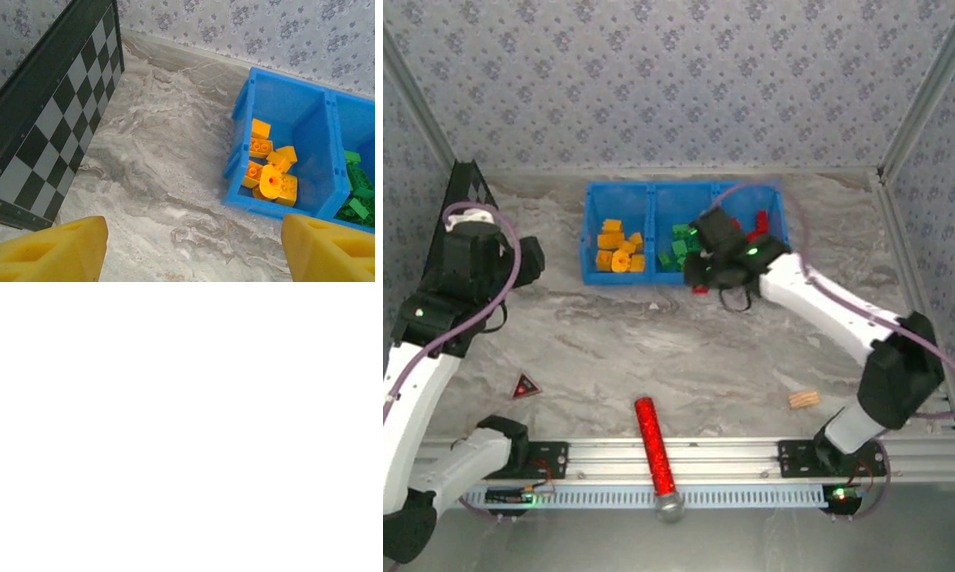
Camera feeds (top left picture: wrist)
Query: What direction, left or right, puts the gripper in line with the black checkered board at (53,118)? Use a full sentence.
Result: Compared with the jaws, the black checkered board at (53,118) is off to the left.
Query: How far from the camera would you say the black checkered board at (53,118) is? I need it in m. Use a full sentence.
Result: Looking through the camera, the black checkered board at (53,118) is about 0.288 metres away.
